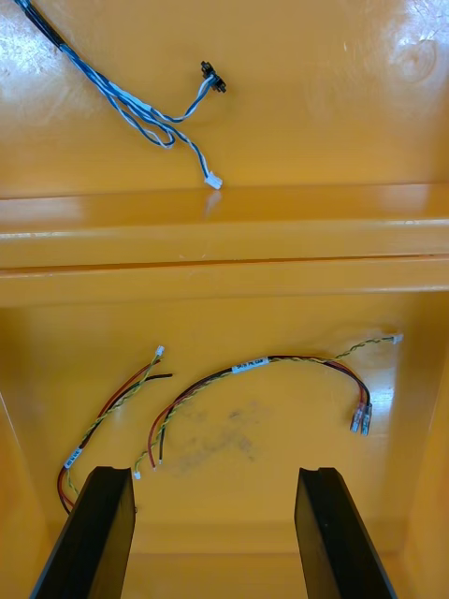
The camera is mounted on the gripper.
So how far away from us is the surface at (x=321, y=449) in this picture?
268 mm
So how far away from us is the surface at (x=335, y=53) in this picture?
169 mm
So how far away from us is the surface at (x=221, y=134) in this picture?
184 mm
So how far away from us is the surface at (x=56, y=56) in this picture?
171 mm
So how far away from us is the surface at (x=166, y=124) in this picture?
182 mm
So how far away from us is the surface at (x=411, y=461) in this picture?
272 mm
